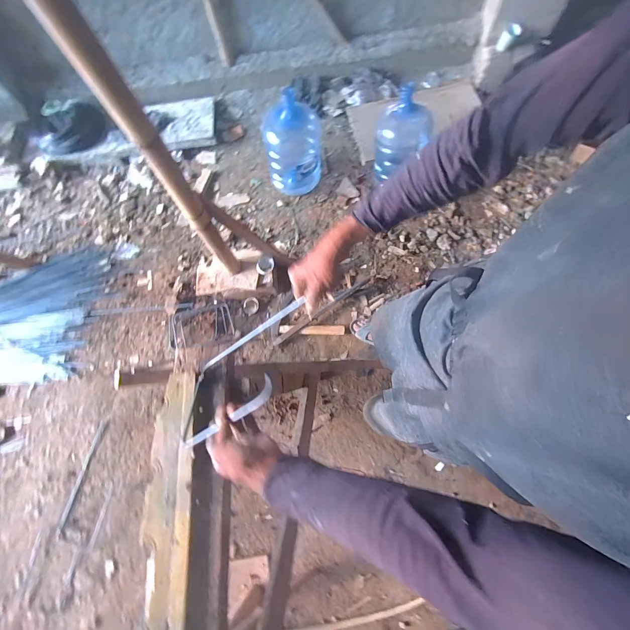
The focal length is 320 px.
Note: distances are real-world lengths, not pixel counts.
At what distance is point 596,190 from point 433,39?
253.9cm

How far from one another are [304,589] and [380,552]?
119.6cm

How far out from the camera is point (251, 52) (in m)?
2.043

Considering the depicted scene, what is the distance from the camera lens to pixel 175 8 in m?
1.906

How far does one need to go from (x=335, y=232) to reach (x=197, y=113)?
7.277 ft

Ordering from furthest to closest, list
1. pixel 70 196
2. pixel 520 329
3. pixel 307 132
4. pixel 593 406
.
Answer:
pixel 70 196 → pixel 307 132 → pixel 520 329 → pixel 593 406

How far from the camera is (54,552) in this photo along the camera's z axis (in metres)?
1.261

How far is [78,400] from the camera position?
58.74 inches

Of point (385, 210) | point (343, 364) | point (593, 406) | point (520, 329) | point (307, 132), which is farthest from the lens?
point (307, 132)

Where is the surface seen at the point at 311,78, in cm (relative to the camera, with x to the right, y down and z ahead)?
(-2.2, -157.3, 212.2)

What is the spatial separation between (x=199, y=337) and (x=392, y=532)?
140.4 cm

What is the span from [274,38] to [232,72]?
0.344 metres

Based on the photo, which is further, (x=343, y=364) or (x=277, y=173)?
(x=277, y=173)

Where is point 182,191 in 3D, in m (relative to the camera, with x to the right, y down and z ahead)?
(-0.415, -0.387, 1.000)

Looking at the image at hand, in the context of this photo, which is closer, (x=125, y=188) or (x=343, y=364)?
(x=343, y=364)

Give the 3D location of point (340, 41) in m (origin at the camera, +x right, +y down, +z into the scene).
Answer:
(0.163, -1.721, 2.006)

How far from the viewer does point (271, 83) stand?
2.148m

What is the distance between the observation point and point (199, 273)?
5.161ft

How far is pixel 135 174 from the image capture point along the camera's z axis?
6.705 ft

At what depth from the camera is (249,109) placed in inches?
85.76

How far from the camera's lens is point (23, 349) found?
1591 millimetres

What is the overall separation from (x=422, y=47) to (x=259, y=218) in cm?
158.5

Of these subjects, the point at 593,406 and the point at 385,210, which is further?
the point at 385,210
